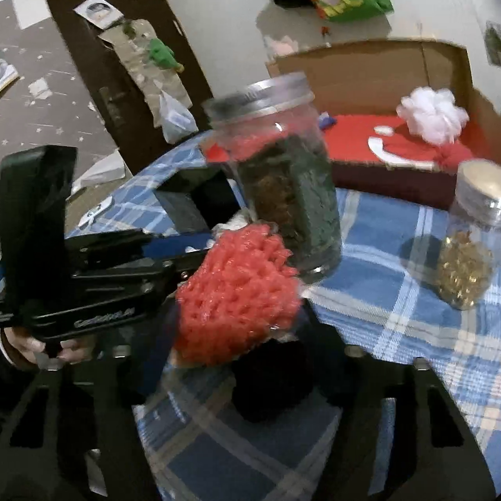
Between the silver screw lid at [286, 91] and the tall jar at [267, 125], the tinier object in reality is the silver screw lid.
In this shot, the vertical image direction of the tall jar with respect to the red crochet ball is up.
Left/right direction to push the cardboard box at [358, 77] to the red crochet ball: left.
